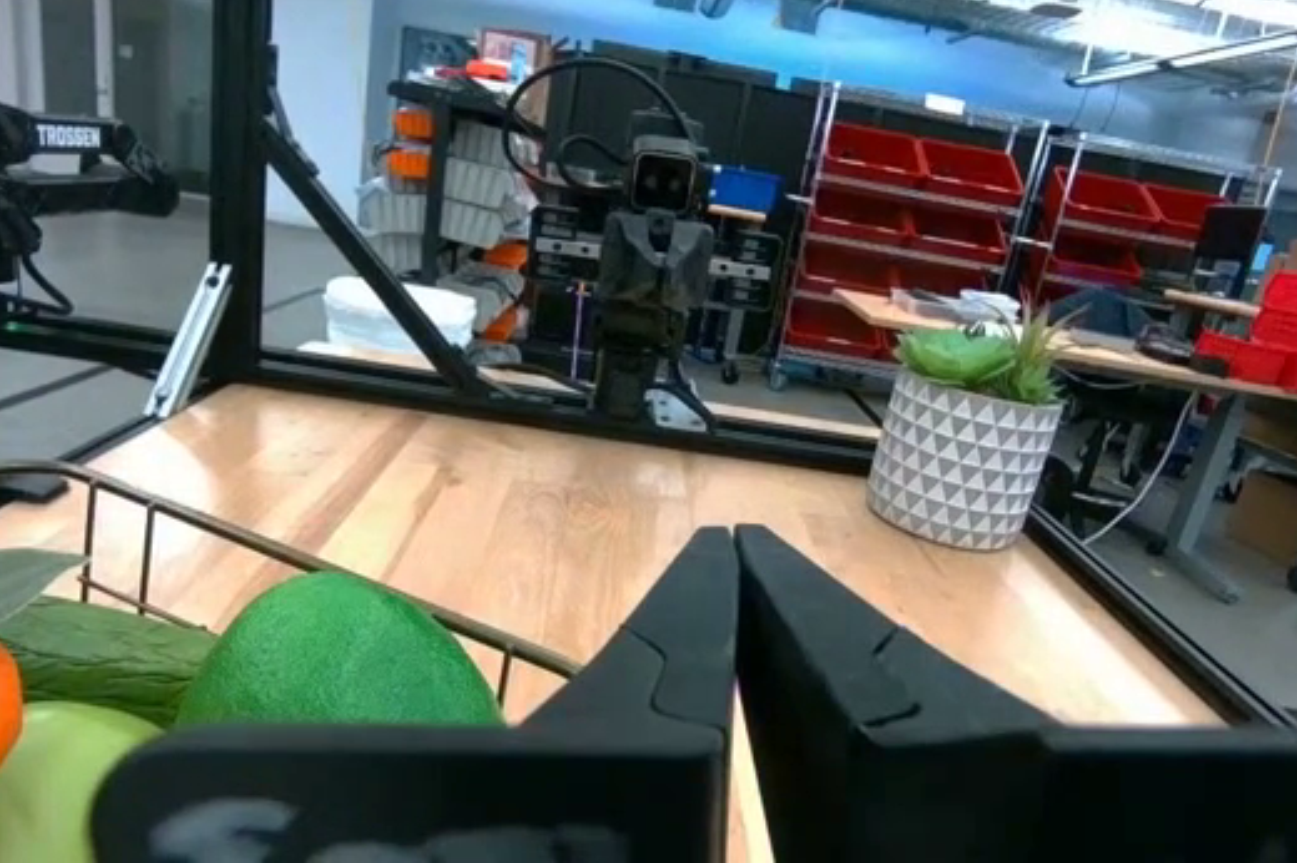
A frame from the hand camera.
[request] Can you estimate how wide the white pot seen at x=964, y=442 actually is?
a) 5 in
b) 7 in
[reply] a
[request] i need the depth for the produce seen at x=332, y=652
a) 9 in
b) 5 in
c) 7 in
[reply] c
